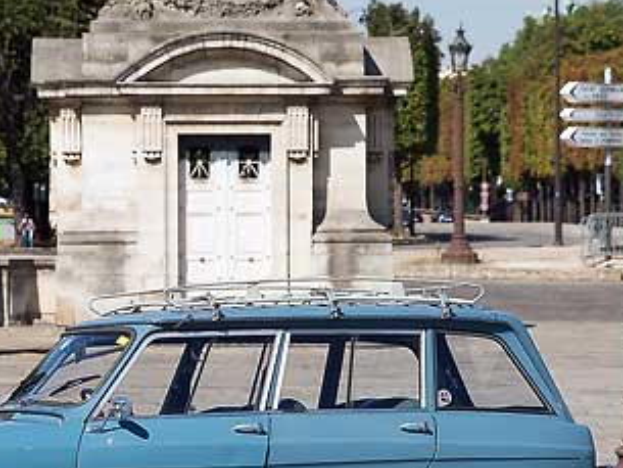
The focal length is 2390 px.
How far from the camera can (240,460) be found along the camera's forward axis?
12.0m

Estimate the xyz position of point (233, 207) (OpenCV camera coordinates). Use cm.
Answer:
(-116, -40, 3574)

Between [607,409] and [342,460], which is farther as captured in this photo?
[607,409]

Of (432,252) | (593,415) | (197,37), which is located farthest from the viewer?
(432,252)

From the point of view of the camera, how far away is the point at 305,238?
35530mm

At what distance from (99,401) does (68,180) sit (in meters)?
23.9

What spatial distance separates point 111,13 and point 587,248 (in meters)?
30.3

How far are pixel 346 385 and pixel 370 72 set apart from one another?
23.8 meters

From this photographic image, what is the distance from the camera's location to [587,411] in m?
23.7

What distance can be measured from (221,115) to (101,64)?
6.40 ft

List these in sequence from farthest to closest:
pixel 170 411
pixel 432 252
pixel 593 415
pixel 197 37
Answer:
pixel 432 252 > pixel 197 37 > pixel 593 415 > pixel 170 411

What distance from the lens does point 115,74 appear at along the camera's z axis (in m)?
35.3

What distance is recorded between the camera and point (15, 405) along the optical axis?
1256cm

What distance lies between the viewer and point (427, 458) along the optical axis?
40.5 feet

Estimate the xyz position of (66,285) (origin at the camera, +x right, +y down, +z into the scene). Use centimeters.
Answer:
(-370, 77, 3600)

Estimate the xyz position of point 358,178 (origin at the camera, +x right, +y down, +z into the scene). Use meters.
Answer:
(0.70, -0.83, 36.14)

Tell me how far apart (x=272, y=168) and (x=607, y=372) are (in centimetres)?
813

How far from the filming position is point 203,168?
3569 cm

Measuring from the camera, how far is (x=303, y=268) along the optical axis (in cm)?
3591

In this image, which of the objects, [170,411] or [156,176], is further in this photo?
[156,176]

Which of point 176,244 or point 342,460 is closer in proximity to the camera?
point 342,460

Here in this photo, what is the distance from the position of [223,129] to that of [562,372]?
8452 mm

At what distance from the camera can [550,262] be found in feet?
209
